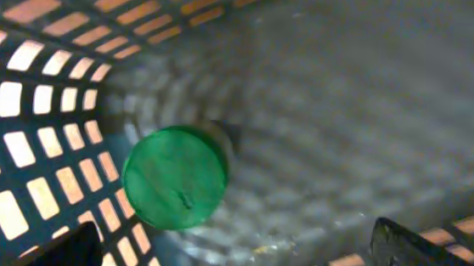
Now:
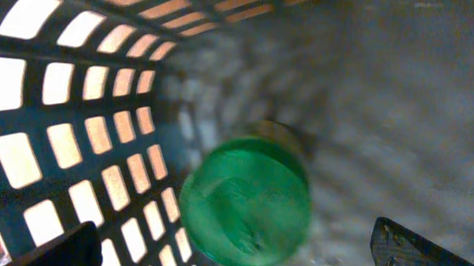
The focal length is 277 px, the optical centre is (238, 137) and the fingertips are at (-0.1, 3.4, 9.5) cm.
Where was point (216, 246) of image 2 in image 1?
[155, 213]
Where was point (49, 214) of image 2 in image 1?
[10, 202]
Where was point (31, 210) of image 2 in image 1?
out of view
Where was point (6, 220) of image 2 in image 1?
out of view
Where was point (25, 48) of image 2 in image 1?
out of view
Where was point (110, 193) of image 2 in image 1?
[64, 189]
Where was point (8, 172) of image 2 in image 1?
out of view
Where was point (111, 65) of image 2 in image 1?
[56, 85]
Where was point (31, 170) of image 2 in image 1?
out of view
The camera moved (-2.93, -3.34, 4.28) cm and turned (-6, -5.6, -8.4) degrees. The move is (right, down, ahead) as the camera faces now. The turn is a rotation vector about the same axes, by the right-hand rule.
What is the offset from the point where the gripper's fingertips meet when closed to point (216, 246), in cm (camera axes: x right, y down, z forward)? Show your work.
Same point in image 1: (155, 213)
Lens distortion: small
With the camera's turn undone = (155, 213) rotated by (6, 5.6, 8.4) degrees = (177, 171)
Parallax in y = 171 - 246 = -75 px
Pixels from centre = 171 - 137 = 34 px
Depth = (focal length * move down - pixels from centre * move ahead) / parallax = (277 * (-3.34) - 34 * 4.28) / (-75) = (-925.18 - 145.52) / (-75) = -1070.7 / (-75) = 14.3 cm
Right of the camera = (x - centre x) * depth / focal length = (216 - 238) * 14.3 / 277 = -1.1 cm
Down from the camera = (y - centre y) * depth / focal length = (246 - 137) * 14.3 / 277 = 5.6 cm
Offset = (right, down, depth) - fingertips = (-1.1, 5.6, 14.3) - (-0.1, 3.4, 9.5) = (-1.0, 2.2, 4.8) cm
Would closing now pinch that exact spot? no
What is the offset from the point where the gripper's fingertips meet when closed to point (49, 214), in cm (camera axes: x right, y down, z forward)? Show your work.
Same point in image 1: (10, 202)
Lens distortion: small
With the camera's turn undone = (10, 202) rotated by (6, 5.6, 8.4) degrees = (50, 140)
Parallax in y = 140 - 214 = -74 px
Pixels from centre = 140 - 137 = 3 px
Depth = (focal length * move down - pixels from centre * move ahead) / parallax = (277 * (-3.34) - 3 * 4.28) / (-74) = (-925.18 - 12.84) / (-74) = -938.02 / (-74) = 12.7 cm
Right of the camera: about -8.8 cm
Down from the camera: about 3.6 cm
Offset = (right, down, depth) - fingertips = (-8.8, 3.6, 12.7) - (-0.1, 3.4, 9.5) = (-8.7, 0.2, 3.2) cm
Would closing now pinch that exact spot? no
